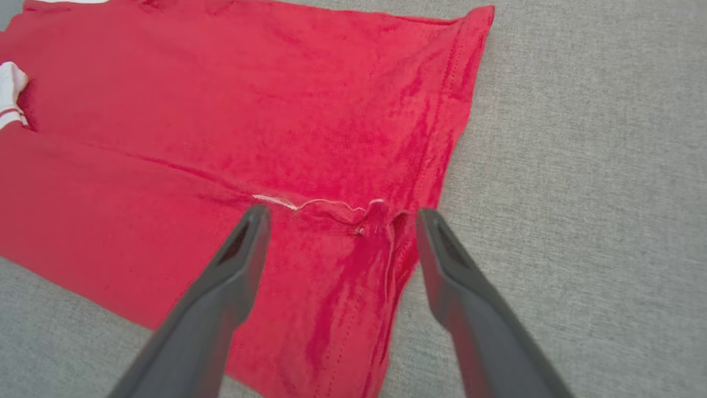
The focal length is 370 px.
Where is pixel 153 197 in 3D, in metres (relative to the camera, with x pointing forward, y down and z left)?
(0.215, 0.000, 0.123)

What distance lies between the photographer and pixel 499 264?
0.583ft

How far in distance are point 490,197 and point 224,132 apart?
163 millimetres

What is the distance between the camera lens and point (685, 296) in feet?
0.54

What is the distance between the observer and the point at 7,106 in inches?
10.02

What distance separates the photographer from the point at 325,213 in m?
0.19

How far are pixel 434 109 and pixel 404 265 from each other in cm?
9.4

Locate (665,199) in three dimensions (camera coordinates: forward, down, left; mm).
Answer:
(183, 0, -151)

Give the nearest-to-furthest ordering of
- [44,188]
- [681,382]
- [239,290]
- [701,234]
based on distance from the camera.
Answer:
[239,290] → [681,382] → [701,234] → [44,188]

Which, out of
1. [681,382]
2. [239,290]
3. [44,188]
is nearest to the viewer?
[239,290]

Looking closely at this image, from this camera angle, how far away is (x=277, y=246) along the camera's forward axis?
0.19 meters

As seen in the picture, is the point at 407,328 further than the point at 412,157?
No

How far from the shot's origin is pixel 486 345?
71 mm

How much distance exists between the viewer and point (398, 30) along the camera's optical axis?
0.24 metres

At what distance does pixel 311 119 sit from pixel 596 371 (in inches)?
7.36

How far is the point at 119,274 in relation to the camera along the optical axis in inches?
7.85

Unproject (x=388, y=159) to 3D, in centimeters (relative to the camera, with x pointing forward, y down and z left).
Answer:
(20.4, -2.2, -1.9)

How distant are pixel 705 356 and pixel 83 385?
293 millimetres

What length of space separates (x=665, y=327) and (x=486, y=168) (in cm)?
10.1

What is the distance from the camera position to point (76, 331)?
19.4 centimetres

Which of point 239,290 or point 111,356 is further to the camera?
point 111,356

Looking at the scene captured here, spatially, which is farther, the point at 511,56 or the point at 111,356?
the point at 511,56

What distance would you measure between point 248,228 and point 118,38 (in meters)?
0.30
